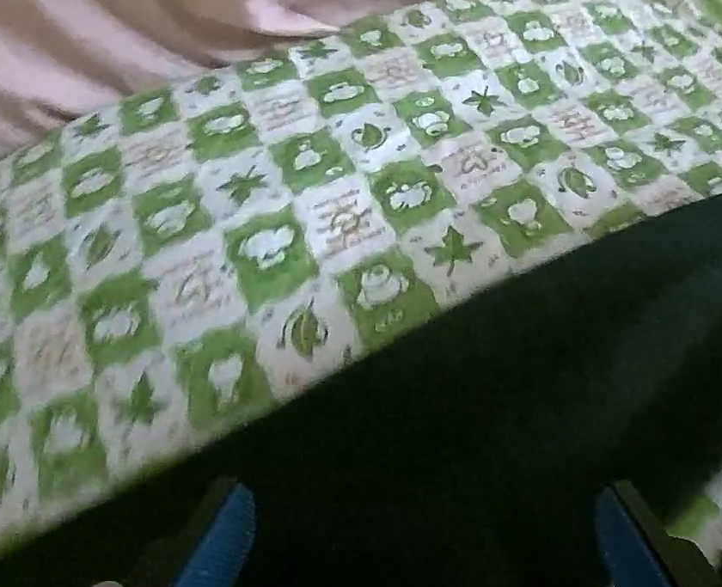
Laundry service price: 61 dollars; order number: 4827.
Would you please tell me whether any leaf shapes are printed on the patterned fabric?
Yes, there are leaf shapes printed on the fabric.

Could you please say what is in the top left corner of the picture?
Pinkish, folded fabric

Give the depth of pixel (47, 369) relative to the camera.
Roughly 21.9 cm

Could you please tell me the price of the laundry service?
61 dollars

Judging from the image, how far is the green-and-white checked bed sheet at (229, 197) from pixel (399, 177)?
Roughly 9.1 cm

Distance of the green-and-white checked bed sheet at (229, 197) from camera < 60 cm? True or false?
True

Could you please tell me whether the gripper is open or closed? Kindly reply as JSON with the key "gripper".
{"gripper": "open"}

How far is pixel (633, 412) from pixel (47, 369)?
Roughly 25.4 cm

